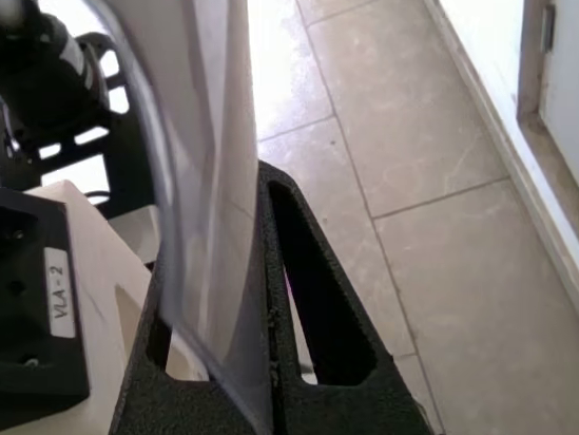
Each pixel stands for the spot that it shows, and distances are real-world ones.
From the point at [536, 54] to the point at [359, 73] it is 58.3 cm.
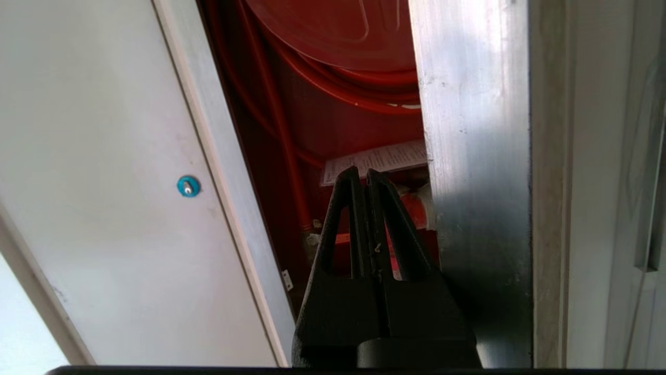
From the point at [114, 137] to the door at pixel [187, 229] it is 25.3 cm.
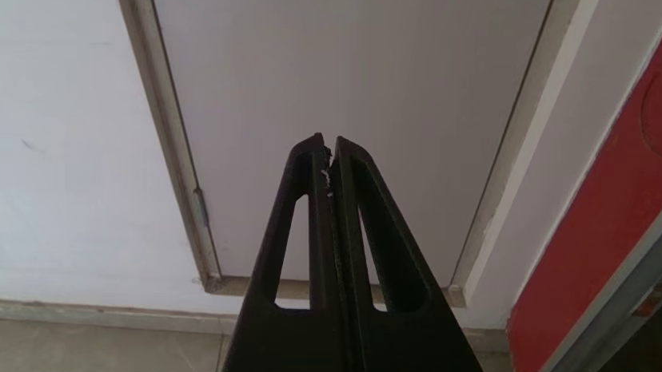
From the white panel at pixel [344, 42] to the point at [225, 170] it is 32.8 cm.
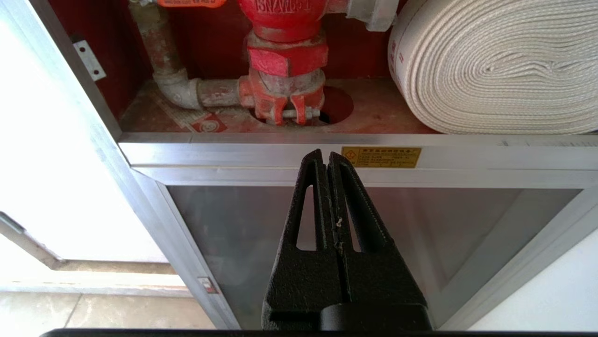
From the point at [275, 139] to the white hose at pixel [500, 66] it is 25.4 cm.
